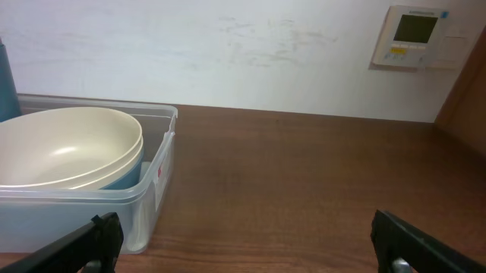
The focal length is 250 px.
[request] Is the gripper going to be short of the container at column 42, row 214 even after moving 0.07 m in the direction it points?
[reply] Yes
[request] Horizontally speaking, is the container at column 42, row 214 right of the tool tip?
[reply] No
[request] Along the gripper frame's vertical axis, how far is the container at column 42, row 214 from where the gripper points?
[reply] 0.080 m down
